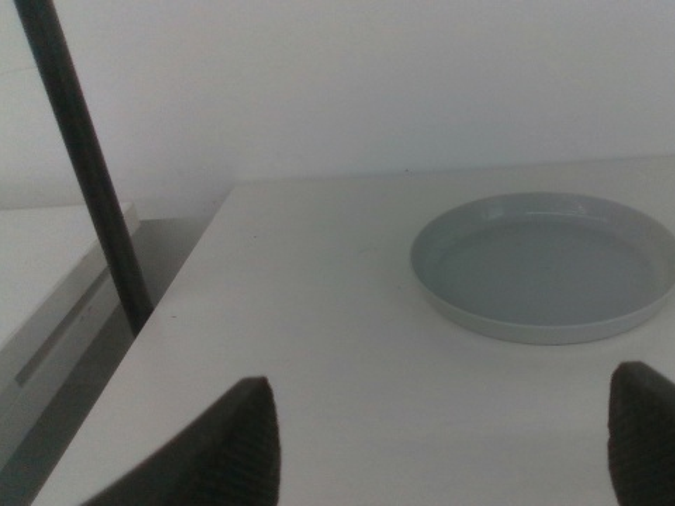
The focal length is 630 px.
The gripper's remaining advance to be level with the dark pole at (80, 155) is 29.2 cm.
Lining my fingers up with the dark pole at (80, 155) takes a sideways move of 21.5 cm to the left.
